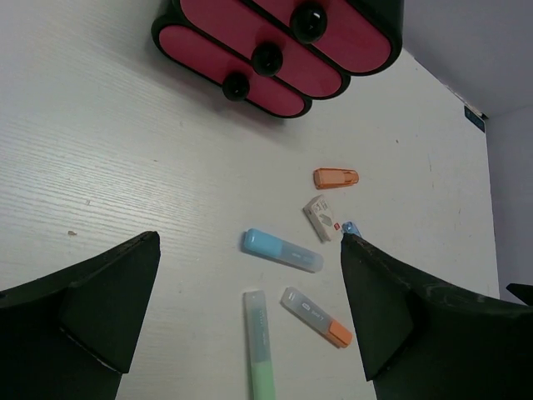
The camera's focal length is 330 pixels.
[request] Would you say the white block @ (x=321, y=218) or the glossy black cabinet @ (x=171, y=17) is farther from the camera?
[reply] white block
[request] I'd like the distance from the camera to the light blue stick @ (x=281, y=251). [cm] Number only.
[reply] 38.0
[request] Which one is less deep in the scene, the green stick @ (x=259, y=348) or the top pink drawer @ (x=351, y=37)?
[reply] top pink drawer
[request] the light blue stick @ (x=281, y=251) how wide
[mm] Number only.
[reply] 24
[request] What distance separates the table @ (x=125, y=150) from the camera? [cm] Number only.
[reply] 31.4
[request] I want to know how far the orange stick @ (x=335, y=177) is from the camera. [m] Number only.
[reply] 0.459
